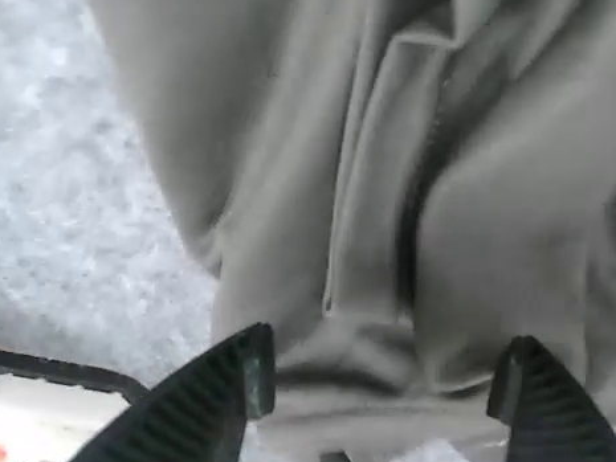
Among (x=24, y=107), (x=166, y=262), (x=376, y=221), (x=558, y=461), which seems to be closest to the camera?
(x=558, y=461)

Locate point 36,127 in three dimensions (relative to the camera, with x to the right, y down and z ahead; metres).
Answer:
(-0.074, -0.028, 0.165)

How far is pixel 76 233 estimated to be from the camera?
18.8cm

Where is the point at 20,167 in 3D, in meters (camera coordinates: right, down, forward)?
(-0.083, -0.018, 0.175)

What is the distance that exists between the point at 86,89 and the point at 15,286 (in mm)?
90

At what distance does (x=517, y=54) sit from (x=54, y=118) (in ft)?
0.384

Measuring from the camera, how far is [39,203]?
0.597 ft

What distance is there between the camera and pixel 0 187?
18.1cm

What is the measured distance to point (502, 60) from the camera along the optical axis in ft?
0.387

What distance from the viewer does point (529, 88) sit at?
4.59 inches

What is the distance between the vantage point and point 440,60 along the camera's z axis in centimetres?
11.7

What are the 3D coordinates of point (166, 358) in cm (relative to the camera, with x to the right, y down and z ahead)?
(-5.2, 4.7, 22.0)

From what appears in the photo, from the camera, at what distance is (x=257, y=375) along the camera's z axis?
4.73 inches

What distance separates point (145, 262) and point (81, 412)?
3.10 inches

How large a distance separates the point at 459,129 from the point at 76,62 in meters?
0.094

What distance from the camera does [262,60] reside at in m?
0.130

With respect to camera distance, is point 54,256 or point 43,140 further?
point 54,256

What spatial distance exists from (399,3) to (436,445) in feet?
0.554

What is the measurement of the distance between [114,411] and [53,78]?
0.132 m

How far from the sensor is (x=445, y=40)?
0.371 ft

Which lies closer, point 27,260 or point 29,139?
point 29,139

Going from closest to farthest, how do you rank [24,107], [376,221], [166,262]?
[376,221] → [24,107] → [166,262]

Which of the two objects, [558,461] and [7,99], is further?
[7,99]
